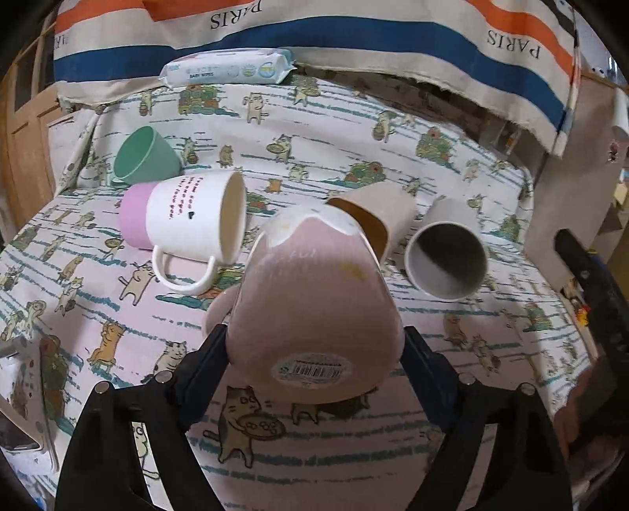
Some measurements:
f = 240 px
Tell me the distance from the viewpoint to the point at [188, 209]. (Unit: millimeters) about 155 millimeters
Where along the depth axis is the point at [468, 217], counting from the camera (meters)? about 0.217 meters
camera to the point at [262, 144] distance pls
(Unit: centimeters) about 34.1 centimeters
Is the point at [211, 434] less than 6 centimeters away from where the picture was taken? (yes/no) no
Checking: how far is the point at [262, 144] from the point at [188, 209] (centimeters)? about 23.7 centimeters
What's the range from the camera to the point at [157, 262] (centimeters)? about 16.9 centimeters
